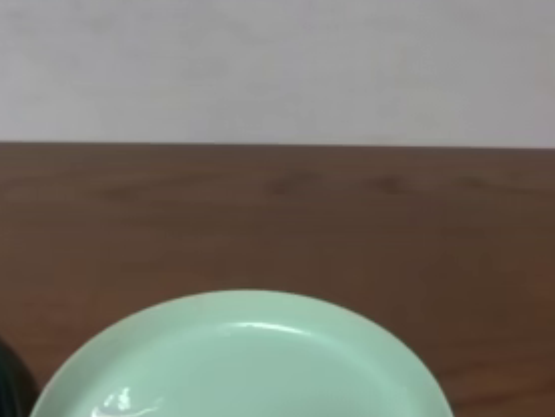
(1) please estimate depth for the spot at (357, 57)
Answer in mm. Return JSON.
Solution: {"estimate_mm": 577}
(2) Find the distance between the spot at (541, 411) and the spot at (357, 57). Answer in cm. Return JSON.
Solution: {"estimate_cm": 34.9}
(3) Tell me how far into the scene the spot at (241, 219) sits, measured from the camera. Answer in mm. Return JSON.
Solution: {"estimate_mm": 495}
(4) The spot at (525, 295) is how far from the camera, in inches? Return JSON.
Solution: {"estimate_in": 16.4}
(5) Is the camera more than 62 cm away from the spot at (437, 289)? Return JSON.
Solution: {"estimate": false}
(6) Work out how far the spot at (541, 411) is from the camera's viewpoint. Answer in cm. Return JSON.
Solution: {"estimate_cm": 32.8}
